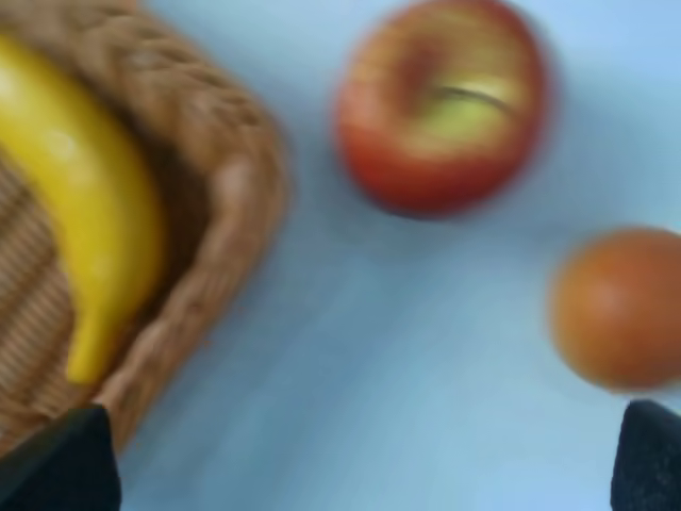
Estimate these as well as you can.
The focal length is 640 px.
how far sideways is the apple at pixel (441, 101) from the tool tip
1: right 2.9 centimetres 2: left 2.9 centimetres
1
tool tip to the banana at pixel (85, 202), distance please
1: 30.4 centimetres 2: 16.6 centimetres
2
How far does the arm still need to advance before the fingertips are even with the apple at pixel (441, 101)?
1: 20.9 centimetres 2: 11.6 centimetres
2
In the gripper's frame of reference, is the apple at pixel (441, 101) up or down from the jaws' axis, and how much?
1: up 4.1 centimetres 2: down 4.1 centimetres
1
